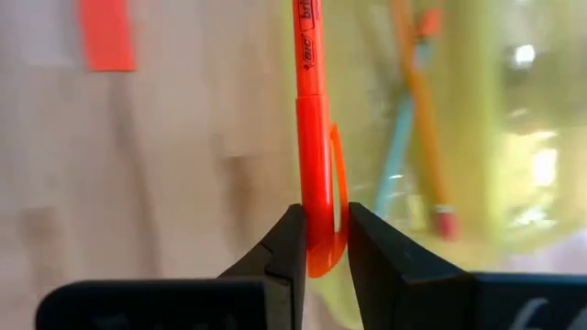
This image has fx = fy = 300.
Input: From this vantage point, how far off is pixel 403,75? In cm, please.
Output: 21.3 centimetres.
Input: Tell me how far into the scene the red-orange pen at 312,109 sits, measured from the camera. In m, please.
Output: 0.096 metres.
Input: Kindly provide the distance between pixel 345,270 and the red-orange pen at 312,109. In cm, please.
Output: 14.4 centimetres.
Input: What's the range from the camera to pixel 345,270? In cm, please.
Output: 20.5 centimetres.
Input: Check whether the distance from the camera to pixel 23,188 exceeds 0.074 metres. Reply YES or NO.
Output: YES.
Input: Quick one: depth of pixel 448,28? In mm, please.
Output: 226 millimetres.
